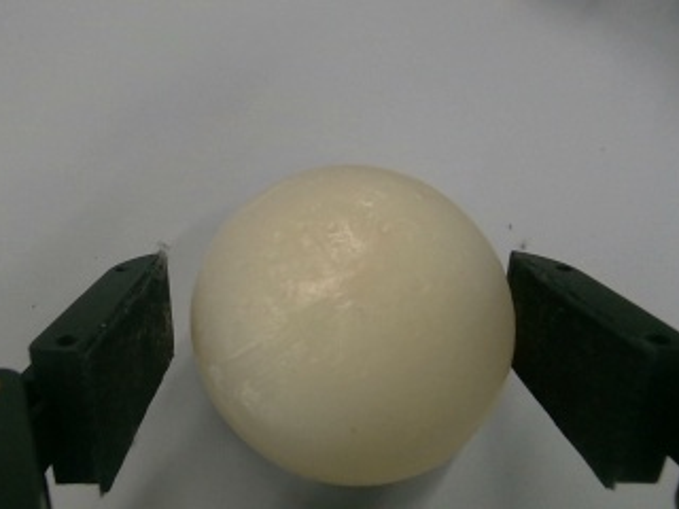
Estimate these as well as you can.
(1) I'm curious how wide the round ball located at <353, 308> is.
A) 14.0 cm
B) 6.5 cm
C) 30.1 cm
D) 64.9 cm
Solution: B
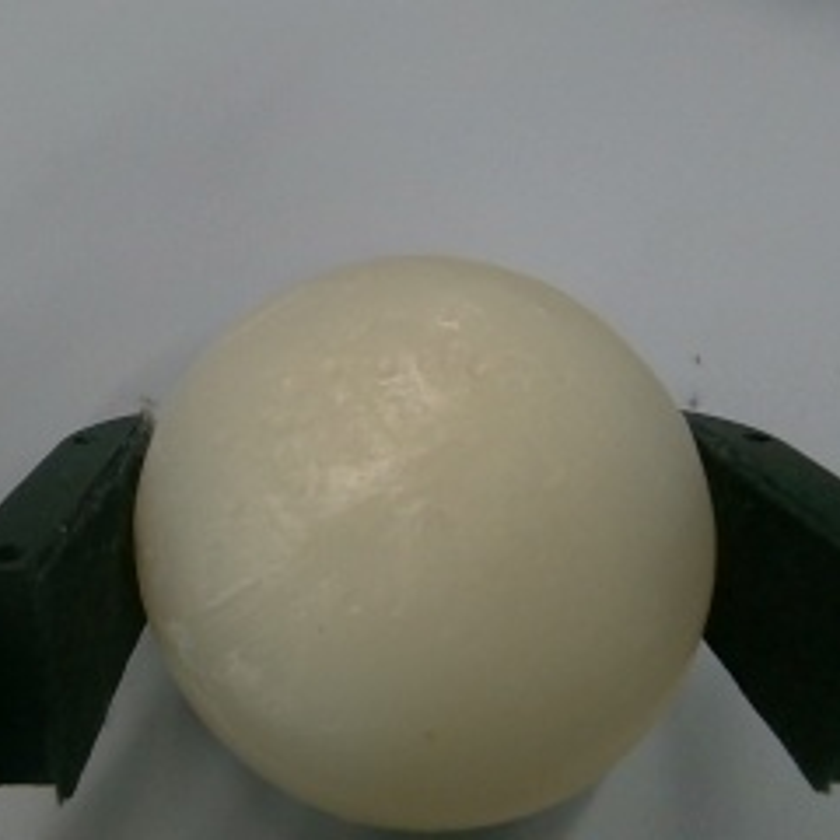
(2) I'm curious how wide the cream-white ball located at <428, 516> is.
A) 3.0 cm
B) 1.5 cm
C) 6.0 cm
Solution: C
